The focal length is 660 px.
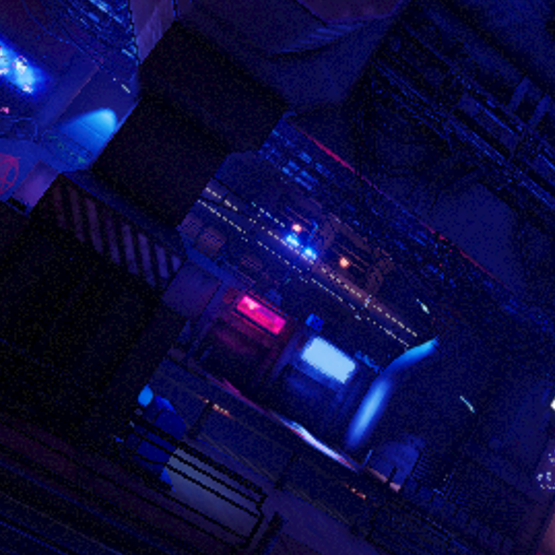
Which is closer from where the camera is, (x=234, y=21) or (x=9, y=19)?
(x=234, y=21)

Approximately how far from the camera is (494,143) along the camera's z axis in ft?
51.8

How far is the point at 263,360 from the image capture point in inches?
1599

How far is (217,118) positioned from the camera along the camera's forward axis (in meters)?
13.1

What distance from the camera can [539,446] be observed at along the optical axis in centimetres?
4128

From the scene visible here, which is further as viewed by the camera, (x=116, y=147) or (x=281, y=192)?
(x=281, y=192)

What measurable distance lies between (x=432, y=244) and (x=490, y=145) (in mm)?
20148

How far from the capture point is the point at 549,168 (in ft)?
53.1

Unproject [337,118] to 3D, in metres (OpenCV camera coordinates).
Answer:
(1.70, -4.54, 17.99)

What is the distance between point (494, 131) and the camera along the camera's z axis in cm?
1530

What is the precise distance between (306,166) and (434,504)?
19.0m

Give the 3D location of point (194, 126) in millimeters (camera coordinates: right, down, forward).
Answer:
(-1715, -3208, 13453)

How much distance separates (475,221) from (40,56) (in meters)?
37.3

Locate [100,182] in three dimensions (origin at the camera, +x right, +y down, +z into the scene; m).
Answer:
(-3.47, -1.95, 12.89)

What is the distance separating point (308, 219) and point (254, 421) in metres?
16.0

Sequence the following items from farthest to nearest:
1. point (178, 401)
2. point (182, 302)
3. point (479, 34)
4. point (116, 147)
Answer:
point (182, 302), point (178, 401), point (479, 34), point (116, 147)

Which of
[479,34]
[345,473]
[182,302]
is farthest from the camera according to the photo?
[182,302]

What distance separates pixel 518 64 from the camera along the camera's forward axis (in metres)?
16.8

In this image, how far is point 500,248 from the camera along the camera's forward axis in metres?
20.3

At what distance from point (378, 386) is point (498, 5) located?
2872 centimetres

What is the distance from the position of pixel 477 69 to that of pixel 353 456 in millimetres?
27691

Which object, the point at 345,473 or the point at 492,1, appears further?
the point at 345,473

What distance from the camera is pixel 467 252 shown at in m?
20.0
